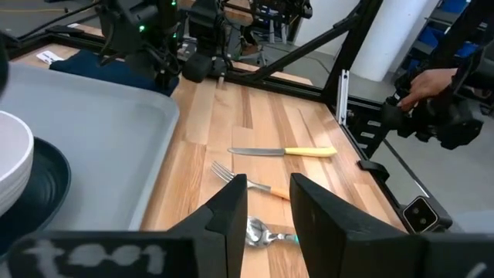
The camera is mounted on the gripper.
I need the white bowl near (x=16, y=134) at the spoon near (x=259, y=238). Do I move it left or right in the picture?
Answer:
right
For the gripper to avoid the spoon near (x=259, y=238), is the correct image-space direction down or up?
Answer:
up
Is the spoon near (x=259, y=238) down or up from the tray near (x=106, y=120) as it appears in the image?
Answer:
down
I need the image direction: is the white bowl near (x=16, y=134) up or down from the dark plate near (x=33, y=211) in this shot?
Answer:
up
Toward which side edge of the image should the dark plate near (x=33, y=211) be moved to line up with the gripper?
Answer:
right
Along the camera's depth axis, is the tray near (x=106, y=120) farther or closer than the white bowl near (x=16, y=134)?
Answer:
farther
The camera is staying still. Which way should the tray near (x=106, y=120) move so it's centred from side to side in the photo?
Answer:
right
